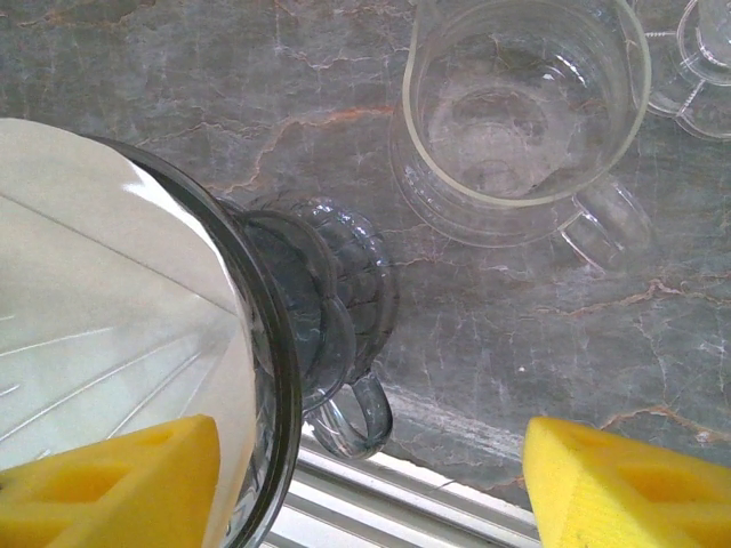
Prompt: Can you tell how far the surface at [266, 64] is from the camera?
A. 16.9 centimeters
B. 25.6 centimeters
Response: B

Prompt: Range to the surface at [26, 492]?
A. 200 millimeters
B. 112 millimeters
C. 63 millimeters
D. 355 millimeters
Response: C

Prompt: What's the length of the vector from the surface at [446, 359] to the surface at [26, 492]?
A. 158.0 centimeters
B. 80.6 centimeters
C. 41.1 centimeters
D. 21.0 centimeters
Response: D

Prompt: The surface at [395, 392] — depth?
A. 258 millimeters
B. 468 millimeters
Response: A

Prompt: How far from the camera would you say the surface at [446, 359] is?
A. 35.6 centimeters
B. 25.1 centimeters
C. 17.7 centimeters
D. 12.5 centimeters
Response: B

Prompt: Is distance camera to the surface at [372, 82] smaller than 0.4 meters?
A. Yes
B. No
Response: A

